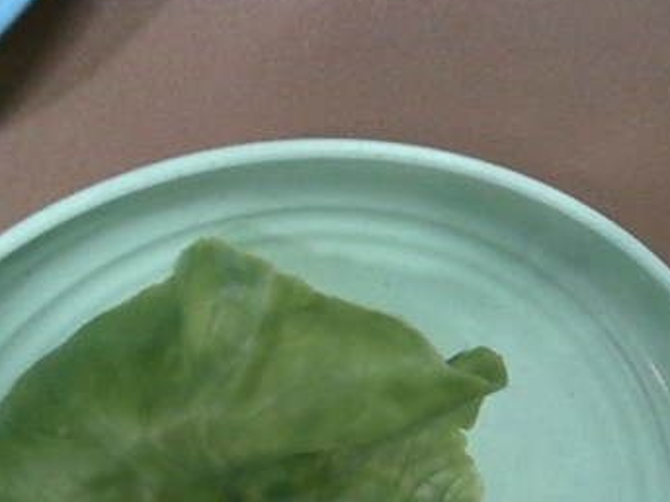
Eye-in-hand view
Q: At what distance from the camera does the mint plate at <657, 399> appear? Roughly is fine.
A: 16 centimetres
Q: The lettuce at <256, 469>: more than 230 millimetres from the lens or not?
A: no
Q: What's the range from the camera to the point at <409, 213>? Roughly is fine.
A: 15 centimetres
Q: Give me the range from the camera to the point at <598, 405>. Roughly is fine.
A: 16 centimetres
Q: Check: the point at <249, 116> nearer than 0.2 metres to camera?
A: yes
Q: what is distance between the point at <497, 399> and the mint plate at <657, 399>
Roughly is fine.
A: 4 centimetres
